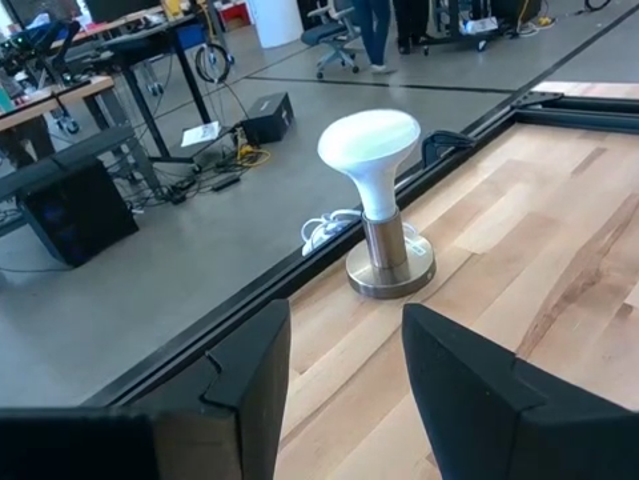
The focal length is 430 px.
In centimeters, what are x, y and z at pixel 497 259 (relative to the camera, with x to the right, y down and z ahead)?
(18.9, 2.1, 46.4)

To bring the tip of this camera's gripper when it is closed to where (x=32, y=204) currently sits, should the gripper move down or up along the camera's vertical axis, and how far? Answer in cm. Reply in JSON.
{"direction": "up", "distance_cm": 20.7}

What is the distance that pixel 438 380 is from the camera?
8.4 centimetres

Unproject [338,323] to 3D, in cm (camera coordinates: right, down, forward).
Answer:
(1.9, 8.5, 44.1)

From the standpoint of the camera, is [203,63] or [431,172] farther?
[203,63]

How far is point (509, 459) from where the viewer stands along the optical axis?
61 millimetres

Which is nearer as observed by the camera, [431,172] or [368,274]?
[368,274]

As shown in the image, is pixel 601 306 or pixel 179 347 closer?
pixel 601 306

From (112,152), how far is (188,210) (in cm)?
66.5

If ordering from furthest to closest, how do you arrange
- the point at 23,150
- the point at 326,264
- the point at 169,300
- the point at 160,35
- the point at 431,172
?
1. the point at 160,35
2. the point at 23,150
3. the point at 169,300
4. the point at 431,172
5. the point at 326,264

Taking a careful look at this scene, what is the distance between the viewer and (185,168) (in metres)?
3.147

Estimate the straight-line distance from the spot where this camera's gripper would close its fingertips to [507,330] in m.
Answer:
0.325

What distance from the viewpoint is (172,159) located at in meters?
3.133

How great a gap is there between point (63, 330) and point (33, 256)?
91.6 cm

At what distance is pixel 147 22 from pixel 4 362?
2226 millimetres

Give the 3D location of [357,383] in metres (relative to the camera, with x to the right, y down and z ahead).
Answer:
(0.033, 0.126, 0.378)

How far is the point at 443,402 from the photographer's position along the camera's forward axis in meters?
0.082

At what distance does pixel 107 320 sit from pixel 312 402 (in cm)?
190.8

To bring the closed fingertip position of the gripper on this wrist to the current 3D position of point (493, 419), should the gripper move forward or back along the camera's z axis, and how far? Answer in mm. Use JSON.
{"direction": "back", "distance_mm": 44}

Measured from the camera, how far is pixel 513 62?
338.1 centimetres

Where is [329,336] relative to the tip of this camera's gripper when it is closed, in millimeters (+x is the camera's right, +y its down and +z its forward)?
(3, 76, 320)

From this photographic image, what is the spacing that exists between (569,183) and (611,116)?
6.60 inches

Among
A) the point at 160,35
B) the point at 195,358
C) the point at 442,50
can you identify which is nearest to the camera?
the point at 195,358

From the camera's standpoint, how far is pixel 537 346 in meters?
0.366

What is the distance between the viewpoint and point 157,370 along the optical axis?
0.422 metres

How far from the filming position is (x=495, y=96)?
9.638ft

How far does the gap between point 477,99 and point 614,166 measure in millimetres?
2671
